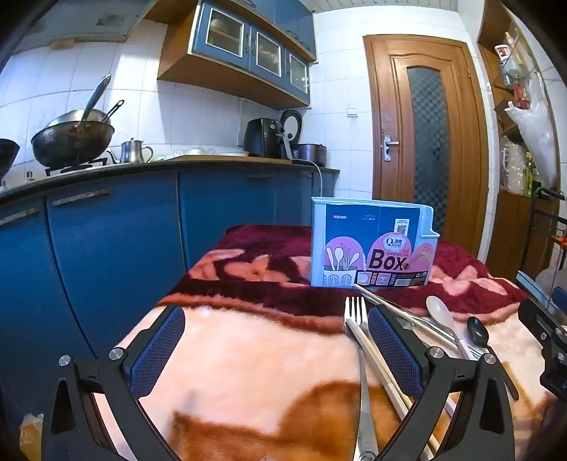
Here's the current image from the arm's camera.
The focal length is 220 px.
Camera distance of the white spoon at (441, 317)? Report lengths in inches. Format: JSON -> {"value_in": 7.0}
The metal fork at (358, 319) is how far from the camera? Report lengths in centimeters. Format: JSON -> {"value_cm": 19.7}
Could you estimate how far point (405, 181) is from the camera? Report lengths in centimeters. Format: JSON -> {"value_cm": 124.4}
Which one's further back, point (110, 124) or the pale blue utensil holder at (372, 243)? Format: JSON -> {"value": "point (110, 124)"}
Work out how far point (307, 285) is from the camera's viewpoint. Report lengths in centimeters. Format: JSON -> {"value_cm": 28.0}
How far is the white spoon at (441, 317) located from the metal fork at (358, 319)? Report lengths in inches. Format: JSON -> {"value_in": 3.9}
